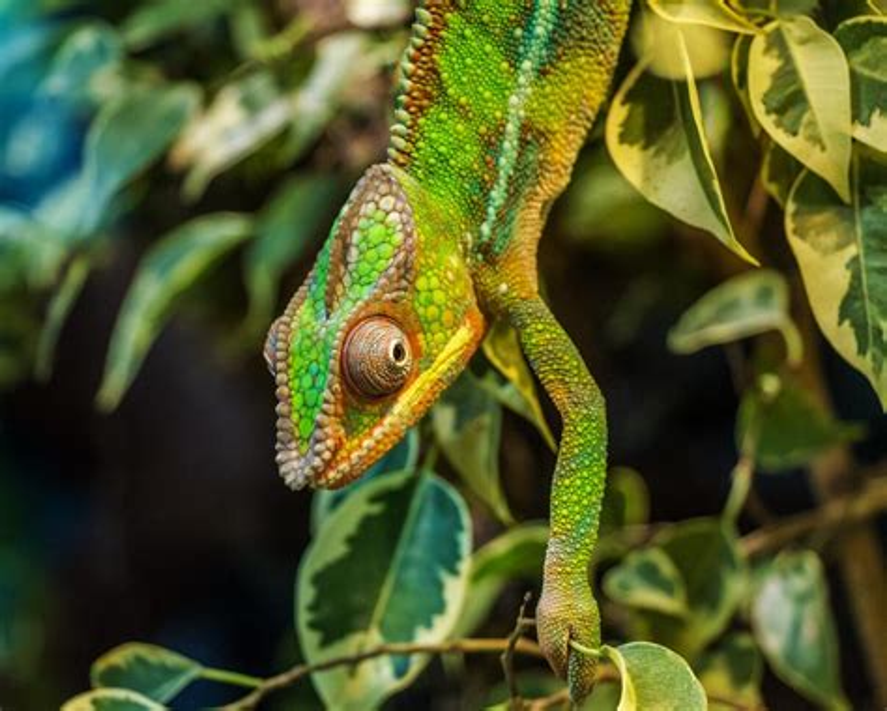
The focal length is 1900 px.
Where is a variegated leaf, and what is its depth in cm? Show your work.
Position in the image: (668, 150)
Endpoints: (631, 72), (749, 261)
Size in pixels = sqrt((749 - 631)^2 + (261 - 72)^2) = 223 px
True size ≈ 3.8 cm
Depth = focal length * true size / size in pixels = 1900 * 3.8 / 223 = 32.4 cm
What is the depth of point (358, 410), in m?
0.31
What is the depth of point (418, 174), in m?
0.32
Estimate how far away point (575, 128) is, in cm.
33.4
